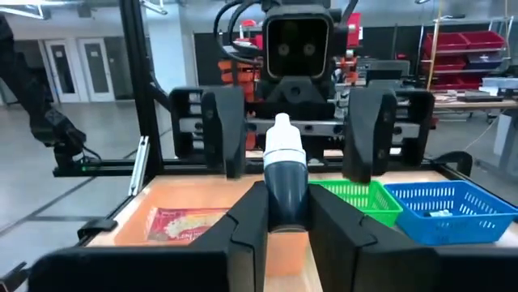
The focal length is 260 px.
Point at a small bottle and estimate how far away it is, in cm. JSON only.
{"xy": [285, 153], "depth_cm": 9.8}
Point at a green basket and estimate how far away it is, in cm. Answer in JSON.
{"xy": [369, 198], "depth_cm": 48.9}
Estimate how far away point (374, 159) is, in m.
0.170
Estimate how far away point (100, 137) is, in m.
3.639
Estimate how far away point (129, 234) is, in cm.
34.6
